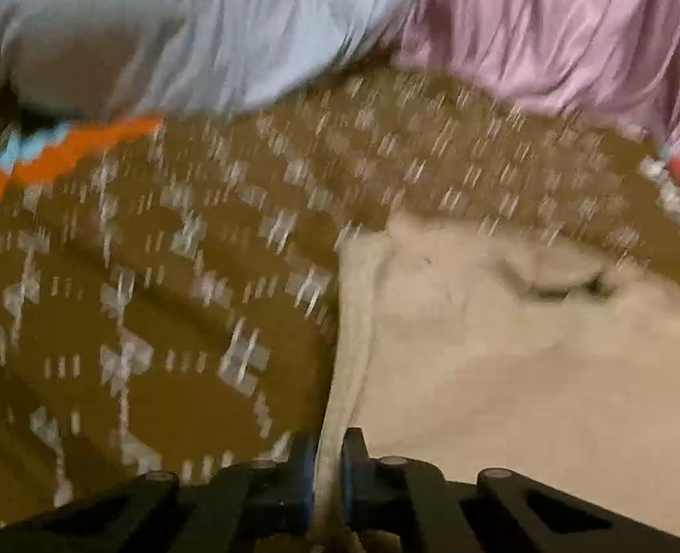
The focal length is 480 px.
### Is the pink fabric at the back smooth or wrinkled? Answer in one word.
Wrinkled

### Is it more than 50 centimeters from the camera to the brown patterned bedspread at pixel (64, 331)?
No

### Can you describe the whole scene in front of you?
A beige piece of cloth lies on a brown fabric with a pale printed pattern, and my dark gripper is at its left edge. Behind it are a pale grey-blue fabric and a shiny pink one, with a bit of bright orange at the left. The picture is slightly blurred.

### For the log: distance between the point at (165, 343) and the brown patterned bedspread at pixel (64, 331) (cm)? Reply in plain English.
Straight-line distance, the point at (165, 343) to the brown patterned bedspread at pixel (64, 331): 6.4 centimeters.

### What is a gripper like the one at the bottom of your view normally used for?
It is used for grasping and moving objects.

